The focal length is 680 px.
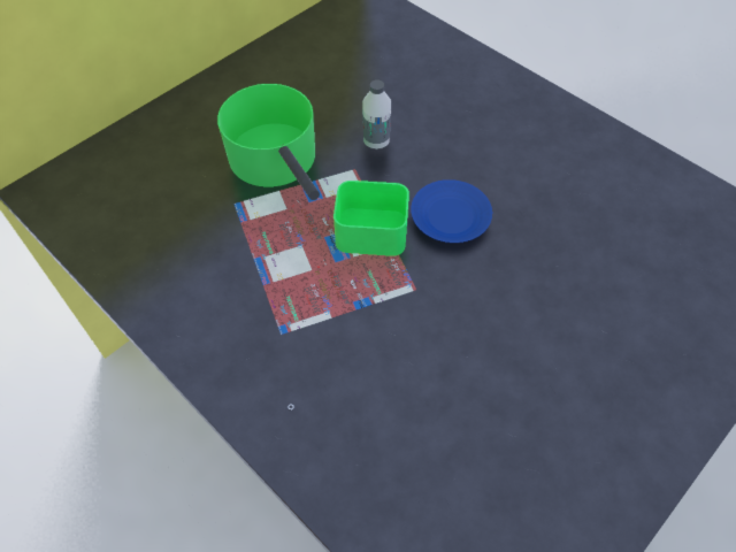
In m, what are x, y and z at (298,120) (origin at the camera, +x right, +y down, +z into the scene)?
(-0.158, -0.353, 1.538)

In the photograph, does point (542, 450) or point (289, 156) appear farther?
point (289, 156)

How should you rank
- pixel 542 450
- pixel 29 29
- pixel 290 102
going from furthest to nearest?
1. pixel 290 102
2. pixel 29 29
3. pixel 542 450

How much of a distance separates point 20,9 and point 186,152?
16.40 inches

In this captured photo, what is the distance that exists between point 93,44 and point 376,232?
0.725 m

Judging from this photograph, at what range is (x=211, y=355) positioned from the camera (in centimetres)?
123.8

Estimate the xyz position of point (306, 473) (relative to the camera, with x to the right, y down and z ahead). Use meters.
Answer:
(-0.101, 0.324, 1.116)

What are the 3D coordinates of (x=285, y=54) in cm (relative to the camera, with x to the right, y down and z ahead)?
(-20.8, -56.0, 171.7)

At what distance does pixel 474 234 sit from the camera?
1.372m

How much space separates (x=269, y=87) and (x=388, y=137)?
0.924 feet

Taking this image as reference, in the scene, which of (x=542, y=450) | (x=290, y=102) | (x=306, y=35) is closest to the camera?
(x=542, y=450)

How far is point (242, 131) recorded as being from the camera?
5.076 feet

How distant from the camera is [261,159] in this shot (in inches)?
54.91

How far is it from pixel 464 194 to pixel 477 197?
0.030 m

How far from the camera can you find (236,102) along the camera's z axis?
148.1 cm

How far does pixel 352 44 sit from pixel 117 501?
136.9cm

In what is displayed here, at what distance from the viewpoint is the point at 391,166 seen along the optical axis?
1501 millimetres

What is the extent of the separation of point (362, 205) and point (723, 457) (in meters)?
1.300

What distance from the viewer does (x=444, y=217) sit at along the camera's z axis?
4.635 feet

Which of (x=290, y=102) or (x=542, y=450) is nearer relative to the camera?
(x=542, y=450)

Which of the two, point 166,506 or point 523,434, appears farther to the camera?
point 166,506

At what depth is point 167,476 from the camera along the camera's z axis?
1.880m

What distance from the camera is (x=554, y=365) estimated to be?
1.226 m
